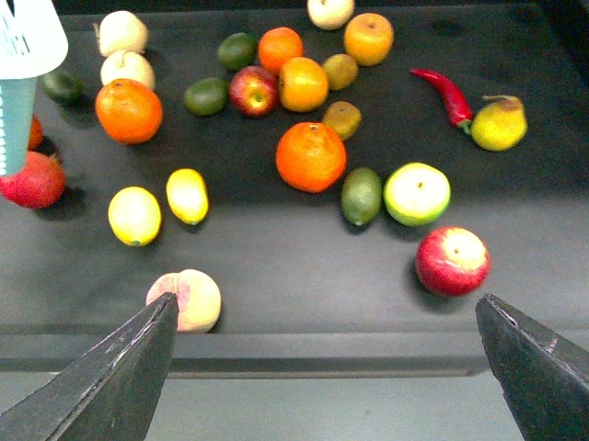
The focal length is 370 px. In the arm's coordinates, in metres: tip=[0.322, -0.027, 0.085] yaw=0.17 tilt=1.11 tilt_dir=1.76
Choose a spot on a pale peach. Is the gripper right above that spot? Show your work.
Pale peach: at (185, 299)
Going straight down, the gripper lands at: (308, 424)
Error right in the image ~ -0.137 m
Error up in the image ~ 0.118 m
Image right, in the arm's axes = (cos(yaw), sin(yaw)) = (cos(0.17), sin(0.17)) = (0.986, 0.169)
Image up, in the arm's axes = (-sin(yaw), cos(yaw)) = (-0.169, 0.986)
Move = error right * image right + error up * image up = -0.137 * (0.986, 0.169) + 0.118 * (-0.169, 0.986) = (-0.155, 0.093) m
Target = tip + move = (0.322, -0.027) + (-0.155, 0.093) = (0.167, 0.066) m
Distance to move = sqrt((-0.155)**2 + 0.093**2) = 0.181 m
Lined up (within 0.02 m)? 0.181 >= 0.02, so no
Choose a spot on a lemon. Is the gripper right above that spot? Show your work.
Lemon: at (134, 215)
Going straight down, the gripper lands at: (308, 424)
Error right in the image ~ -0.225 m
Error up in the image ~ 0.234 m
Image right, in the arm's axes = (cos(yaw), sin(yaw)) = (cos(0.17), sin(0.17)) = (0.986, 0.169)
Image up, in the arm's axes = (-sin(yaw), cos(yaw)) = (-0.169, 0.986)
Move = error right * image right + error up * image up = -0.225 * (0.986, 0.169) + 0.234 * (-0.169, 0.986) = (-0.261, 0.193) m
Target = tip + move = (0.322, -0.027) + (-0.261, 0.193) = (0.061, 0.166) m
Distance to move = sqrt((-0.261)**2 + 0.193**2) = 0.325 m
Lined up (within 0.02 m)? 0.325 >= 0.02, so no
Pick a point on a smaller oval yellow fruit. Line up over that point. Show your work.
Smaller oval yellow fruit: at (187, 194)
Going straight down, the gripper lands at: (308, 424)
Error right in the image ~ -0.163 m
Error up in the image ~ 0.273 m
Image right, in the arm's axes = (cos(yaw), sin(yaw)) = (cos(0.17), sin(0.17)) = (0.986, 0.169)
Image up, in the arm's axes = (-sin(yaw), cos(yaw)) = (-0.169, 0.986)
Move = error right * image right + error up * image up = -0.163 * (0.986, 0.169) + 0.273 * (-0.169, 0.986) = (-0.207, 0.242) m
Target = tip + move = (0.322, -0.027) + (-0.207, 0.242) = (0.115, 0.215) m
Distance to move = sqrt((-0.207)**2 + 0.242**2) = 0.318 m
Lined up before the move (within 0.02 m)? 0.318 >= 0.02, so no
